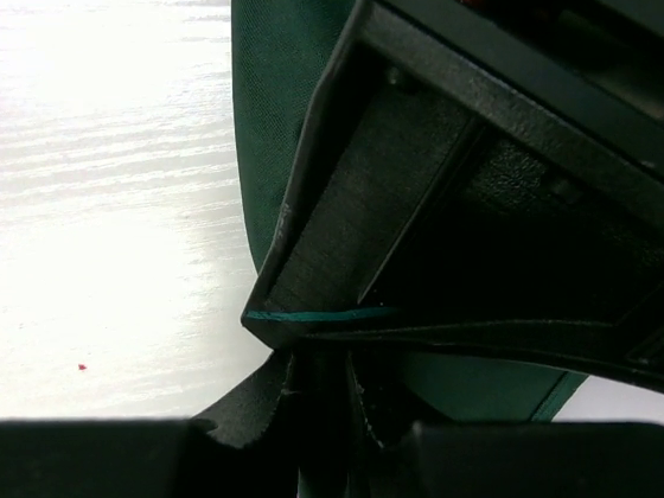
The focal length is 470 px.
hmm, the napkin at pixel (265, 103)... left of my hand or right?
Left, judging by the image.
